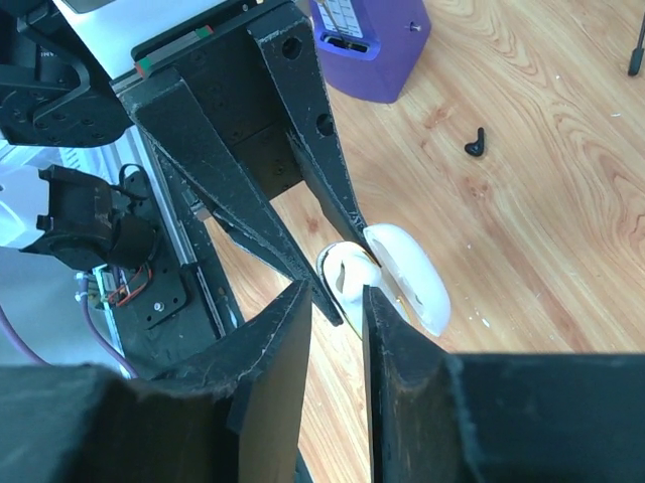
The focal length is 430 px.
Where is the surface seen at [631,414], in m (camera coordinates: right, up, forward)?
(0.022, -0.013, 0.030)

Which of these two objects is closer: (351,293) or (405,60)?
(351,293)

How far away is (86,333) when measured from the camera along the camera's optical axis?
550 millimetres

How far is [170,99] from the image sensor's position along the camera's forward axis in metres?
0.15

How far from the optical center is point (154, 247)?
1.712 ft

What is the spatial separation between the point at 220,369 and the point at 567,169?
390 mm

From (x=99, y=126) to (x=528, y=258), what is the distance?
13.36 inches

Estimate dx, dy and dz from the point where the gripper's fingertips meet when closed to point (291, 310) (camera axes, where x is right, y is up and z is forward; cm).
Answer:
(-1.3, -0.1, -3.2)

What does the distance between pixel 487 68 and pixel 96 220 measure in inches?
16.31

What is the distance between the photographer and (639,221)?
1.116 ft

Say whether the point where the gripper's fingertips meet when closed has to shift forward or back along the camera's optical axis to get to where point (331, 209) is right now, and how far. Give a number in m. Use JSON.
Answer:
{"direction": "forward", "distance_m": 0.046}

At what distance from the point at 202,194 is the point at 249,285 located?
291 mm

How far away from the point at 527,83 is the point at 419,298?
34.0cm

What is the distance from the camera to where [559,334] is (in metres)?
0.34

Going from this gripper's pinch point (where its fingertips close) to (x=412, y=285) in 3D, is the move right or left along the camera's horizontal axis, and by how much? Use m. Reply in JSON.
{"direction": "right", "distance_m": 0.030}

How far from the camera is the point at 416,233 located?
415mm

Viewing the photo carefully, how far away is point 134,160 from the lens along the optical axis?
0.59m

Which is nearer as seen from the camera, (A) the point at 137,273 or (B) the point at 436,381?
(B) the point at 436,381

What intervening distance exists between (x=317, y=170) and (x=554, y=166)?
11.57 inches

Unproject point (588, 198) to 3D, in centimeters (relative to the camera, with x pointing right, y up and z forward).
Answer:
(23.2, 3.8, 36.0)

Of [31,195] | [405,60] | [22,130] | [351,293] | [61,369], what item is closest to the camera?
[61,369]

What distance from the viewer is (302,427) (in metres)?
0.42

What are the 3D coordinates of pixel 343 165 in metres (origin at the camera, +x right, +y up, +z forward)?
(0.009, 0.032, 0.181)

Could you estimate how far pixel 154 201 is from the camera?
21.77 inches

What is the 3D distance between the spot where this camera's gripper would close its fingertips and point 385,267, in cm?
3.1

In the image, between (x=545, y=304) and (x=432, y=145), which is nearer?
(x=545, y=304)

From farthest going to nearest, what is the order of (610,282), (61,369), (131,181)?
(131,181) → (610,282) → (61,369)
